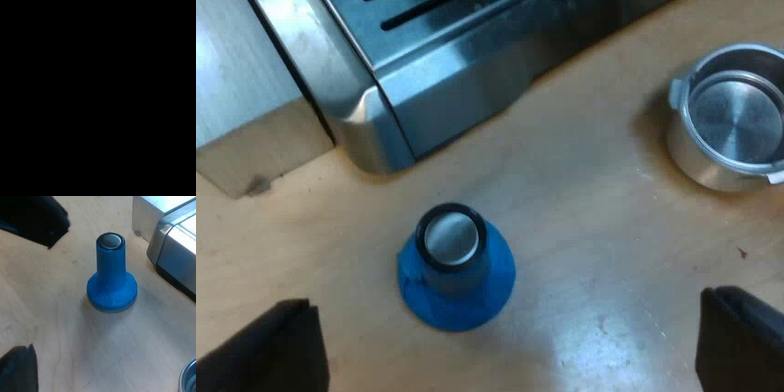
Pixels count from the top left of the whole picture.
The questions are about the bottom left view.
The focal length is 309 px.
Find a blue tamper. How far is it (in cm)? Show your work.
Position in the image: (111, 282)
Opposite edges: (111, 232), (111, 312)
Apparent size = 312 - 232 = 80 px
True size ≈ 7.5 cm
Distance = focal length · true size / apparent size = 309 · 7.5 / 80 = 29.0 cm
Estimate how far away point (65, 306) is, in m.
0.307
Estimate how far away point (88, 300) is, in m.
0.311
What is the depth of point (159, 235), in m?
0.303
